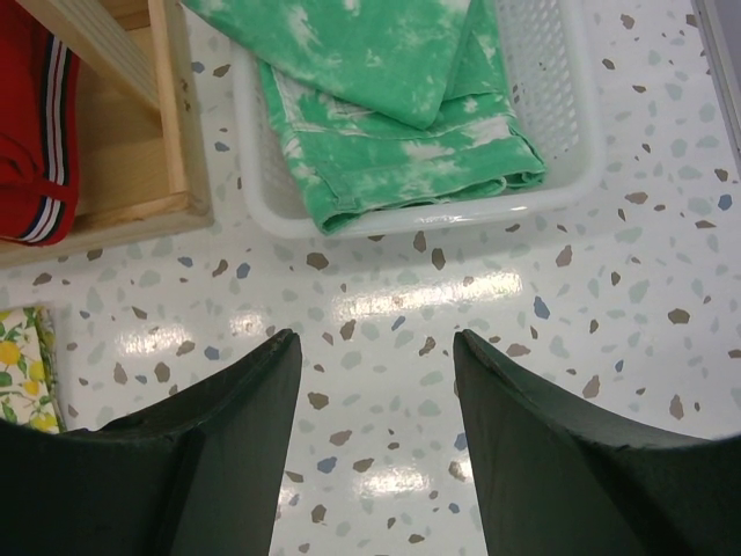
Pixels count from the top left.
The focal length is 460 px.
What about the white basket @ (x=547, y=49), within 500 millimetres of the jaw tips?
yes

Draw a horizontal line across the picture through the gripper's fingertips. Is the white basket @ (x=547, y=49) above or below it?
above

